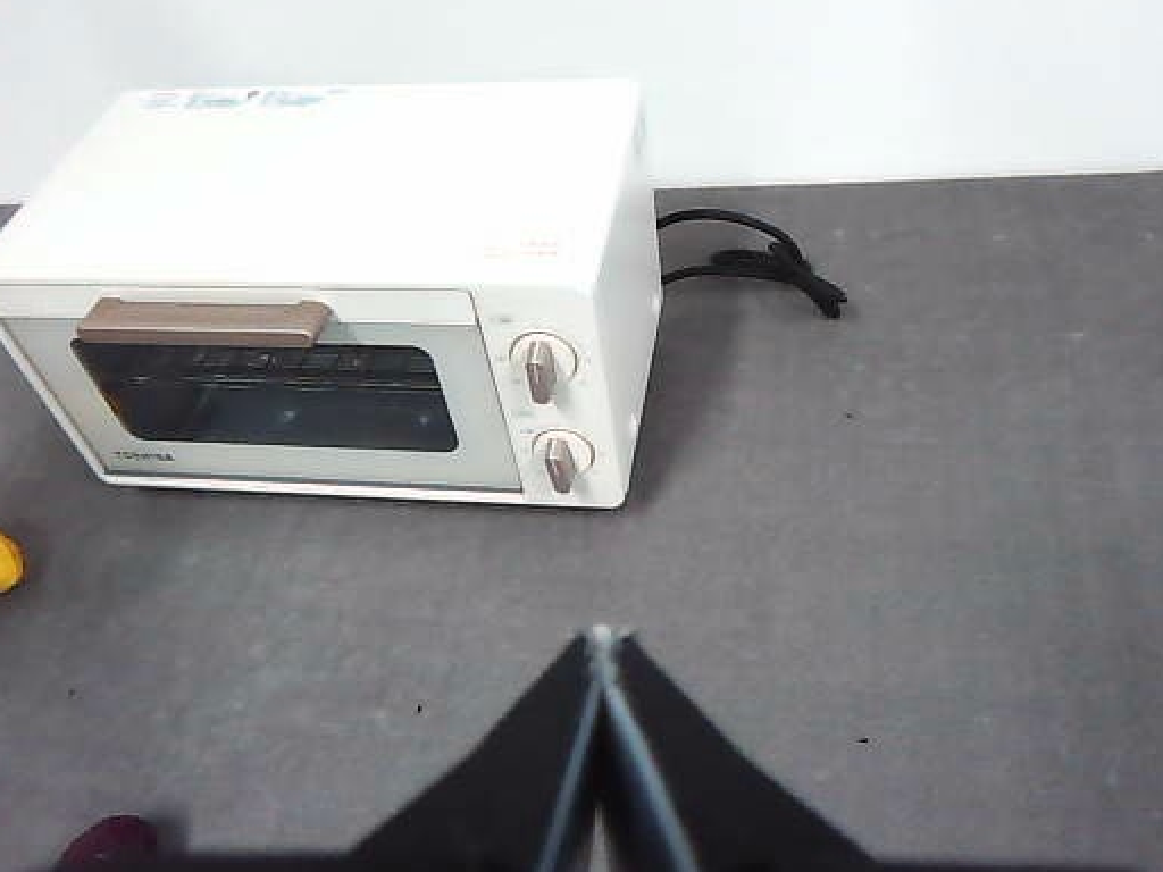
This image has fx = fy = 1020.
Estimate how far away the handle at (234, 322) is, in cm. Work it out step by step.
True size ≈ 13.6 cm
Edges: (80, 321), (325, 324)
Size in pixels = √((325 - 80)² + (324 - 321)²) = 245 px
Distance = focal length · true size / size in pixels = 1020 · 13.6 / 245 = 56.6 cm
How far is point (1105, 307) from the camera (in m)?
0.758
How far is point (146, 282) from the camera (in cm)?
54.1
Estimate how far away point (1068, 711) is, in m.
0.550
